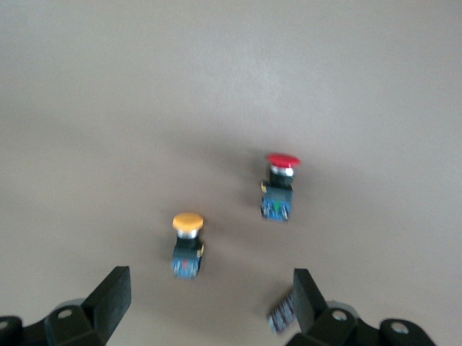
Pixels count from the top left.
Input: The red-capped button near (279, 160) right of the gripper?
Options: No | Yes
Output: Yes
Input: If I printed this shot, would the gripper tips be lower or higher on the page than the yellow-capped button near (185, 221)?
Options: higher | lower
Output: lower
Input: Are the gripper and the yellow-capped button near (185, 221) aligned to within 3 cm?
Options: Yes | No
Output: No
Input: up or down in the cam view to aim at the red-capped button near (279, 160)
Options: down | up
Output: up
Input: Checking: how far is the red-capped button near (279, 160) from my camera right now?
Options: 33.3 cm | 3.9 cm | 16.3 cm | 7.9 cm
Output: 33.3 cm
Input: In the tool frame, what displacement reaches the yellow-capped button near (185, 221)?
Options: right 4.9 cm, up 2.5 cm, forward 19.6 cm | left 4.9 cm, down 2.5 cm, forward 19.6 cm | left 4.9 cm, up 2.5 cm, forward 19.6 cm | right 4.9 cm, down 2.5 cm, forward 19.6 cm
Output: left 4.9 cm, down 2.5 cm, forward 19.6 cm
